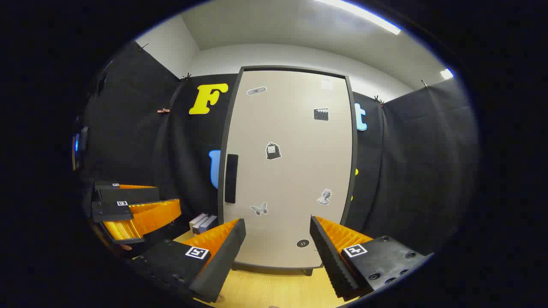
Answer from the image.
**Which is closer to where the photo was taken from, pixel (180, 240) or pixel (364, 205)?**
Pixel (180, 240).

**distance from camera to pixel (354, 75)?**
Roughly 0.909 metres.

**Estimate the real-world distance between pixel (180, 240) and pixel (364, 205).**
Roughly 1.233 metres.

**Does pixel (212, 164) or pixel (258, 248) sit farther from the camera?**
Pixel (212, 164).

**how far away is pixel (271, 115) from the camera in this shot**
Roughly 0.369 metres.

**For the log: distance between pixel (230, 140) and pixel (354, 75)?**
Roughly 1.303 metres.

